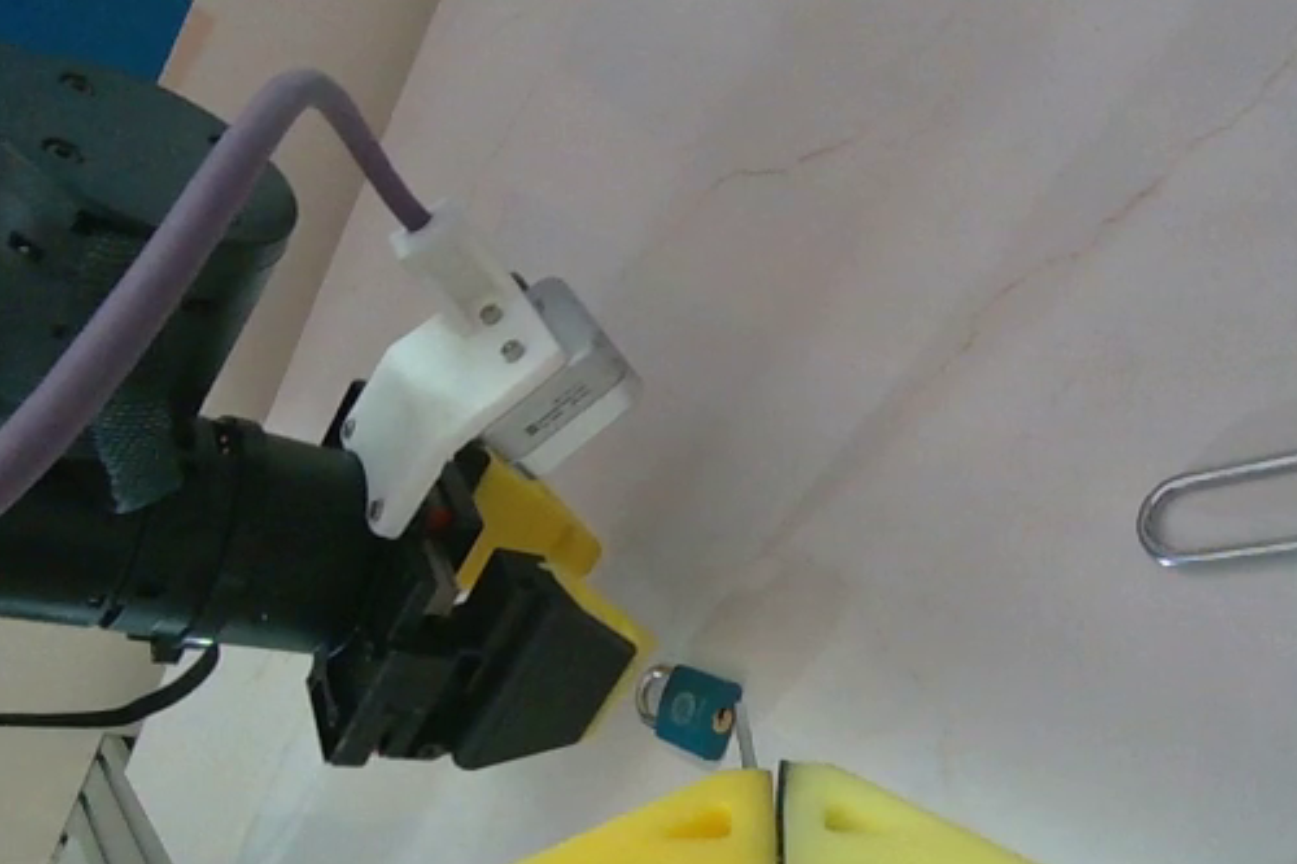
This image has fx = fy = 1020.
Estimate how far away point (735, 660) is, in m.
0.32
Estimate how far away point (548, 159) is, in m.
0.52
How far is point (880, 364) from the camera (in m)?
0.32
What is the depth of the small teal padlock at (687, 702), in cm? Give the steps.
Real size ≈ 2.5 cm
Edges: (674, 743), (699, 669)
Apparent size = √((699 − 674)² + (743 − 669)²) = 78 px
Depth = focal length × real size ÷ apparent size = 1020 × 2.5 ÷ 78 = 32.7 cm
